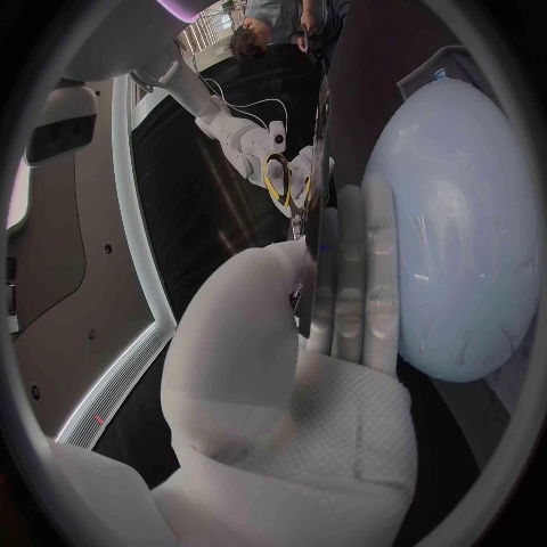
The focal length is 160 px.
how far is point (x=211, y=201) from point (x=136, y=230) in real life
696mm.
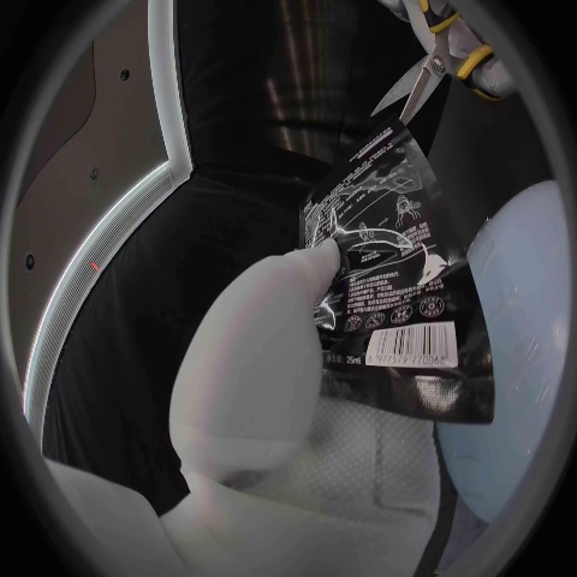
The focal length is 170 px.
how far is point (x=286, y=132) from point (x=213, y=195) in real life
623mm.
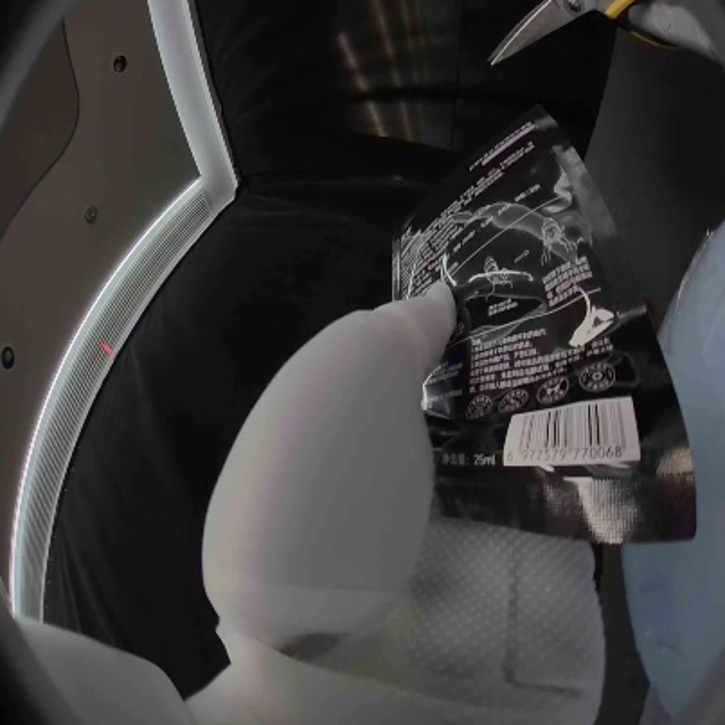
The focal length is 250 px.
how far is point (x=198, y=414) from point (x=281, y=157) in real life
1021mm.
